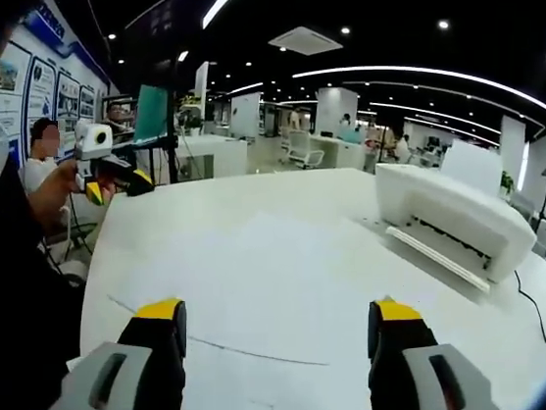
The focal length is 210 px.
In terms of distance to the camera, which is greater: the point at column 316, row 292 or the point at column 198, row 186?
A: the point at column 316, row 292 B: the point at column 198, row 186
Answer:
B
Give me the range from the camera to the point at column 162, row 274.
A: 261 mm B: 138 mm
Answer:
A
How far is the point at column 412, row 128 from me, looking through this camera?
A: 2154 mm B: 1049 mm C: 4423 mm D: 9082 mm
Answer:
C
How far is the point at column 283, row 35 from the point at column 412, row 128?
A: 4176 mm B: 1949 mm C: 910 mm
Answer:
A
How far does the point at column 283, row 35 lie from the point of view of this shot?
A: 2431 mm B: 3632 mm
Answer:
A
What's the depth of the point at column 254, row 136 in this frame?
A: 771 mm B: 2562 mm C: 423 mm D: 1405 mm
Answer:
B
The point at column 186, row 272 is how far from the camera?
A: 179 mm B: 274 mm C: 117 mm D: 420 mm
Answer:
B
